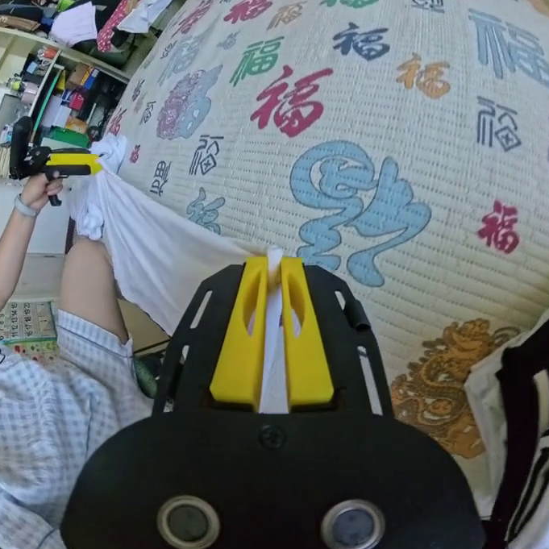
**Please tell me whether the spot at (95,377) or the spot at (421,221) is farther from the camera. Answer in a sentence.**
The spot at (95,377) is farther.

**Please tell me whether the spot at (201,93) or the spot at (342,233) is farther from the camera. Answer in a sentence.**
The spot at (201,93) is farther.

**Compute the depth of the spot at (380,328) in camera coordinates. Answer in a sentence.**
I'd estimate 0.216 m.

